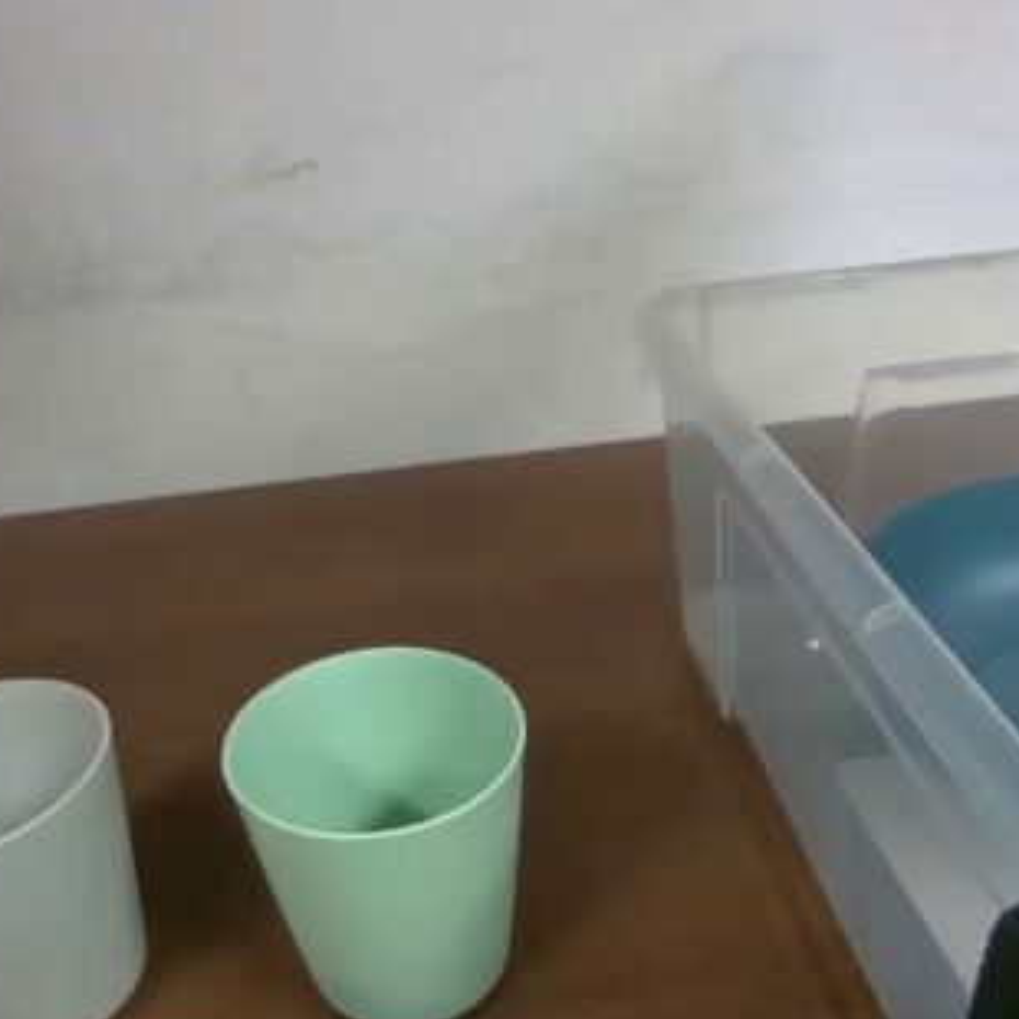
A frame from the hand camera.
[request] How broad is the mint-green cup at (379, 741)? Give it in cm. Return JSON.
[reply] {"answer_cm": 6.5}
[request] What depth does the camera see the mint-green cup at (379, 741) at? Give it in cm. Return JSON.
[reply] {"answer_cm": 31.5}
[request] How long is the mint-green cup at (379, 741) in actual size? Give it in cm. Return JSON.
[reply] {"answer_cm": 10.1}
